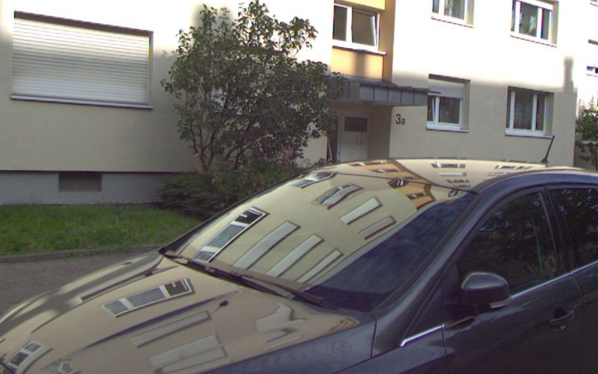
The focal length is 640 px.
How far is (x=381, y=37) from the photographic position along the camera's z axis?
16005 millimetres

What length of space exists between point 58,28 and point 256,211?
869cm

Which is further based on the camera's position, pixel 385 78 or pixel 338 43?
pixel 385 78

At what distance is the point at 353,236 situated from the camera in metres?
4.14

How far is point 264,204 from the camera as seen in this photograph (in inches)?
139

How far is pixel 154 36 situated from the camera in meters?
11.7

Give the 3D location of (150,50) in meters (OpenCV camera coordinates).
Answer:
(-2.79, -2.45, 11.80)

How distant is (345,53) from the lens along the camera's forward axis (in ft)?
49.6

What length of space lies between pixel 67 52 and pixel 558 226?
9729 mm

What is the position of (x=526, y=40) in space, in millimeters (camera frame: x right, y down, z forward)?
(6705, -4169, 19055)

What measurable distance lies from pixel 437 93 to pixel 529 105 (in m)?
4.76

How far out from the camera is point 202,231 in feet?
11.1

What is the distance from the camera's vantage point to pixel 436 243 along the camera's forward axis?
472 cm

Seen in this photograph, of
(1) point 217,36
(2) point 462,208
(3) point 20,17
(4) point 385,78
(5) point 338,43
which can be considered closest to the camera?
(2) point 462,208

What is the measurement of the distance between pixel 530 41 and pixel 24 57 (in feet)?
47.6

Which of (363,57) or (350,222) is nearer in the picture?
(350,222)

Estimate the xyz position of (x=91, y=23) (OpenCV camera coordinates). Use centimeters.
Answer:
(-369, -279, 1115)

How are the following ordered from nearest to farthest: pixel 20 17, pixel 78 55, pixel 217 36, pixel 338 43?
1. pixel 20 17
2. pixel 78 55
3. pixel 217 36
4. pixel 338 43

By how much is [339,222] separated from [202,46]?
8.16 meters

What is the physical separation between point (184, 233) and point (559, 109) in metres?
19.4

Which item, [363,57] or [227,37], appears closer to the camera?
[227,37]

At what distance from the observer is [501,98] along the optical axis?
18491 millimetres

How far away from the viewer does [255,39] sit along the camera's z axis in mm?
10730
